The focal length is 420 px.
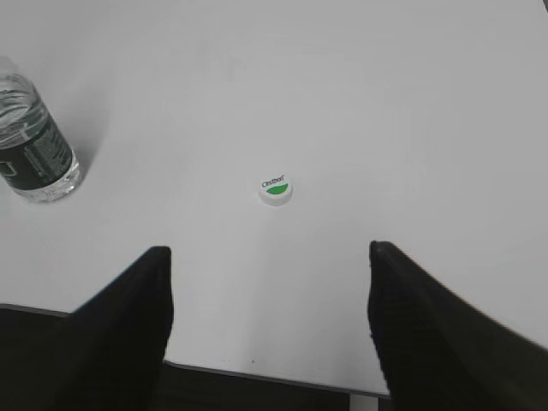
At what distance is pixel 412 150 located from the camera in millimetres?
426

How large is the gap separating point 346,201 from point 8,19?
0.465 m

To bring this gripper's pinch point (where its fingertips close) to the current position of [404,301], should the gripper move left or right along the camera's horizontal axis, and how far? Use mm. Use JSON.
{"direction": "right", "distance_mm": 29}

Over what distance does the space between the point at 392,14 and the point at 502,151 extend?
236 mm

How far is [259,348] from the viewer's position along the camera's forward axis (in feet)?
1.034

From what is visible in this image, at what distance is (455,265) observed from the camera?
0.358m

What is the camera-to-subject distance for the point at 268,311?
0.331 m

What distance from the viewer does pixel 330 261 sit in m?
0.356

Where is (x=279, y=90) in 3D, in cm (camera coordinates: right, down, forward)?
(0.4, -11.0, 46.7)

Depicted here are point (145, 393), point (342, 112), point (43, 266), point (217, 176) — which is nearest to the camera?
point (145, 393)

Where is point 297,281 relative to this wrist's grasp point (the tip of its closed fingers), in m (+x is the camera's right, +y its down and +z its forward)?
(0.019, 0.050, 0.224)

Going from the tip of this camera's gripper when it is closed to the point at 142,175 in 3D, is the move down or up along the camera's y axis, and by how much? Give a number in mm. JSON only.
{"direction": "up", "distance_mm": 39}

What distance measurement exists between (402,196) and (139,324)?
337 mm

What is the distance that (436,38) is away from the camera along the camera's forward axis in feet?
1.722

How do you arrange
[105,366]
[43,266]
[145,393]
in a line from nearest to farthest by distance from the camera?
1. [105,366]
2. [145,393]
3. [43,266]

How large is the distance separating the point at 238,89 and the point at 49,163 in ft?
0.686

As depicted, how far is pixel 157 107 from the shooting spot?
0.447 metres

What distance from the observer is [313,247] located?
0.363m

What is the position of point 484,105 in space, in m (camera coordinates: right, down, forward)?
(0.228, -0.092, 0.464)

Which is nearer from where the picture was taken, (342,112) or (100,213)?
(100,213)

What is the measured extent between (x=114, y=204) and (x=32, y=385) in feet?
1.104

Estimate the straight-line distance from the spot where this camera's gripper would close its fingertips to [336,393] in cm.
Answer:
22.4

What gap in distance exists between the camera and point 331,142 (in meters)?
0.429

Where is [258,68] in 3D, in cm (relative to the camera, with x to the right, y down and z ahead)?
(-2.1, -13.9, 48.4)

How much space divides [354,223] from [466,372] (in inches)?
12.43

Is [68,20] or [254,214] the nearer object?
[254,214]
